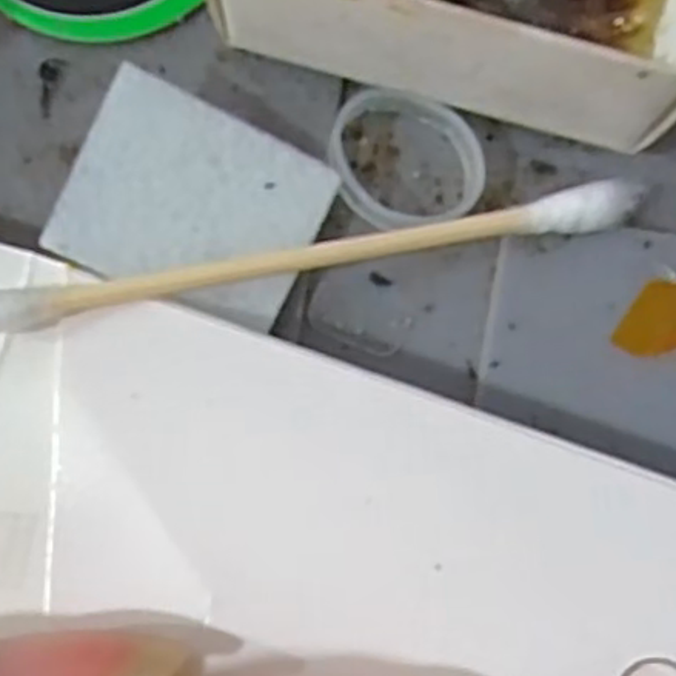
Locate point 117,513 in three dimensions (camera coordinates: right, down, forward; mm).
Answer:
(-23, 19, 94)

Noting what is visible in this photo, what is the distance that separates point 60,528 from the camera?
0.09 m

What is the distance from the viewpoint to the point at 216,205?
0.323ft

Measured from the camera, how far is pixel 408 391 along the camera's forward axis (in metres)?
0.10

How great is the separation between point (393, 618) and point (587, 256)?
0.04m

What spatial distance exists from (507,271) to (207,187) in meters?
0.03

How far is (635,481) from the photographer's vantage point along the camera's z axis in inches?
3.70

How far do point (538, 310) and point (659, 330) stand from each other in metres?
0.01

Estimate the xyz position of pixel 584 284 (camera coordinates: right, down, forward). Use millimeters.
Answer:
(27, -6, 103)

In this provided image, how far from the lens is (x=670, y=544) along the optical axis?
9.3 cm

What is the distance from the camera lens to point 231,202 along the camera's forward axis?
99mm

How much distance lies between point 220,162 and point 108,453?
3.3cm

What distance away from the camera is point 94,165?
0.10 m

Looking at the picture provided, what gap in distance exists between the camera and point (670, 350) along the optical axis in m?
0.10

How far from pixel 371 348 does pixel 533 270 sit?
1.9 centimetres

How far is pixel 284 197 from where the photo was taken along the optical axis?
0.328 ft

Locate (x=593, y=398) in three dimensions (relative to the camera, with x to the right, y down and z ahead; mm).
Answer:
(28, 7, 102)

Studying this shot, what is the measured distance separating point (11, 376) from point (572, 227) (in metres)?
0.06
